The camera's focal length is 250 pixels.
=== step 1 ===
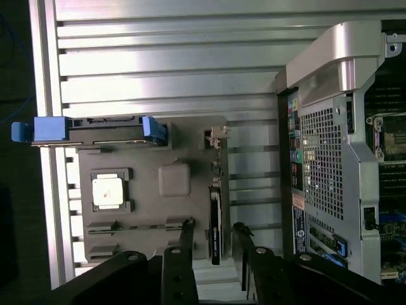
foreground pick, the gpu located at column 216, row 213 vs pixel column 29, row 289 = gpu located at column 216, row 213
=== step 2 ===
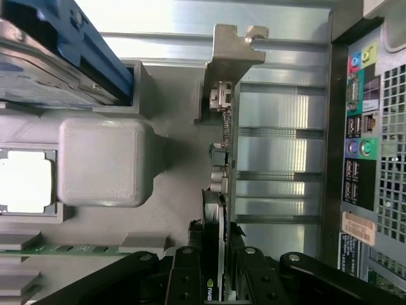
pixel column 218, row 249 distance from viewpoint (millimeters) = 132
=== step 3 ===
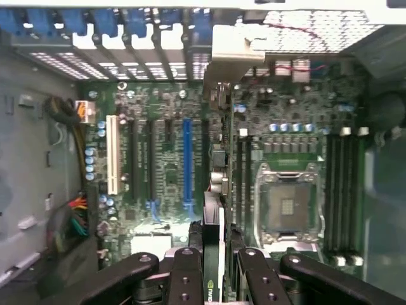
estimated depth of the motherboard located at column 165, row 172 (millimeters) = 285
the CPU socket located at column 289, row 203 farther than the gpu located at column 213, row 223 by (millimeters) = 159
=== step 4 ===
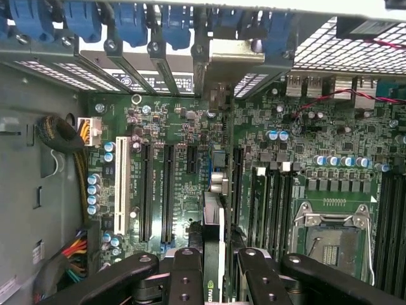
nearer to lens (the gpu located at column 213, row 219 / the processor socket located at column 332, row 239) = gpu
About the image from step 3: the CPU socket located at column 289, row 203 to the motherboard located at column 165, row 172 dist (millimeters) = 148
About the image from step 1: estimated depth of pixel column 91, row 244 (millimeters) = 367
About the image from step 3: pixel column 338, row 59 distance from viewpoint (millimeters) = 256
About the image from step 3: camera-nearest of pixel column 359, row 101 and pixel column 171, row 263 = pixel column 171, row 263
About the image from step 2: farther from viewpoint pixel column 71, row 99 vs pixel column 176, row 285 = pixel column 71, row 99
